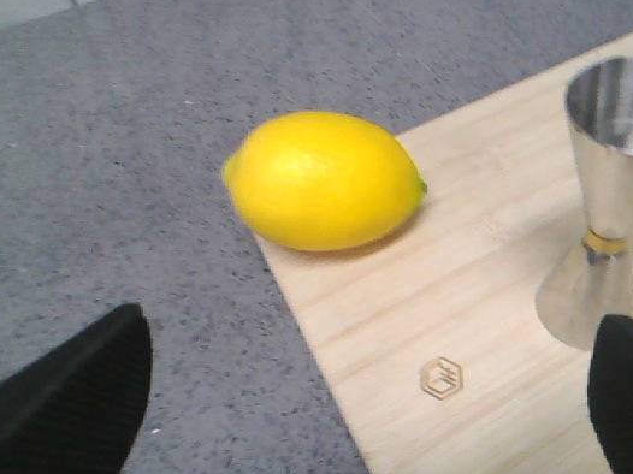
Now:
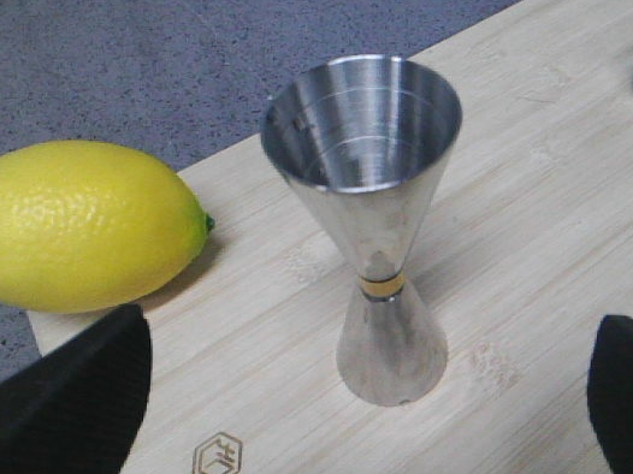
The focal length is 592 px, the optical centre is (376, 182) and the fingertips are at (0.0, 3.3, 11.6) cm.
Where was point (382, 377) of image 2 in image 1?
[589, 324]
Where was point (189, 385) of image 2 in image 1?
[409, 317]
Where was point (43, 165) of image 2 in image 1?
[313, 128]
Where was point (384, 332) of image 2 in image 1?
[600, 285]
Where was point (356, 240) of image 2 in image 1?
[614, 199]
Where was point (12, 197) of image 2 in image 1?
[295, 152]
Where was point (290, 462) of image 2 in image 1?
[505, 386]
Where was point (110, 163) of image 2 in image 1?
[359, 130]
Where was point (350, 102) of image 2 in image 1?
out of view
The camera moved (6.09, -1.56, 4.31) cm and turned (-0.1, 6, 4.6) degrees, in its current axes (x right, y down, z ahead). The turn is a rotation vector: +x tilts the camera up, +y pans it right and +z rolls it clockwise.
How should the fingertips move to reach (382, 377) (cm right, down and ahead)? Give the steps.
In image 1: (589, 324)
Lens distortion: small
Corrected for the turn = (589, 324) rotated by (0.1, -6, -4.6) degrees = (531, 304)
Disparity in x = 531 - 382 = 149 px
Pixels from centre = 531 - 376 = 155 px
Depth = (focal length * move right - pixels from centre * move ahead) / disparity = (592 * 6.09 - 155 * 4.31) / 149 = (3605.28 - 668.05) / 149 = 2937.23 / 149 = 19.7 cm
Right of the camera = (x - centre x) * depth / focal length = (382 - 376) * 19.7 / 592 = 0.2 cm
Down from the camera = (y - centre y) * depth / focal length = (377 - 182) * 19.7 / 592 = 6.5 cm
From the fingertips = (right, down, depth) - fingertips = (0.2, 6.5, 19.7) - (0.0, 3.3, 11.6) = (0.2, 3.2, 8.1) cm
If I closed now, would that point be between the fingertips? no
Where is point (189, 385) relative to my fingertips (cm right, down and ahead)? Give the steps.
In image 1: (409, 317)
Lens distortion: small
Corrected for the turn = (409, 317) rotated by (0.1, -6, -4.6) degrees = (358, 315)
Disparity in x = 358 - 189 = 169 px
Pixels from centre = 358 - 376 = -18 px
Depth = (focal length * move right - pixels from centre * move ahead) / disparity = (592 * 6.09 - (-18) * 4.31) / 169 = (3605.28 - (-77.58)) / 169 = 3682.86 / 169 = 21.8 cm
Right of the camera = (x - centre x) * depth / focal length = (189 - 376) * 21.8 / 592 = -6.9 cm
Down from the camera = (y - centre y) * depth / focal length = (385 - 182) * 21.8 / 592 = 7.5 cm
From the fingertips = (right, down, depth) - fingertips = (-6.9, 7.5, 21.8) - (0.0, 3.3, 11.6) = (-6.9, 4.2, 10.2) cm
If I closed now, would that point be between the fingertips? no
